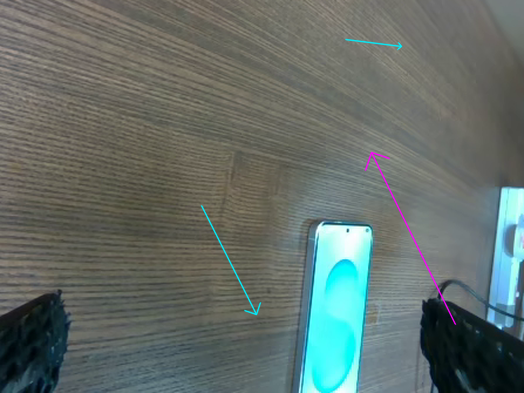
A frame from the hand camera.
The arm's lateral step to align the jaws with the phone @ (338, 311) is 0.061 m to the right.
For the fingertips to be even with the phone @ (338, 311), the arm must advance 0.129 m.
